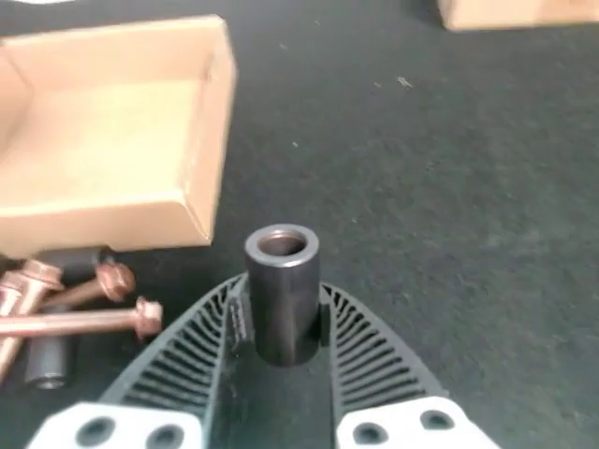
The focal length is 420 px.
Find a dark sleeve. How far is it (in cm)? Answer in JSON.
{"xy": [281, 300], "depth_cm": 11.8}
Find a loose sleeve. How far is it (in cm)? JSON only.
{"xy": [46, 361], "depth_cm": 18.3}
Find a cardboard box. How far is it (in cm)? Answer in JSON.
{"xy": [201, 140], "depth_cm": 22.6}
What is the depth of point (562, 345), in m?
0.182
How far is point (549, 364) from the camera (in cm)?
17.8
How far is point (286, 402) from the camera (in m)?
0.181
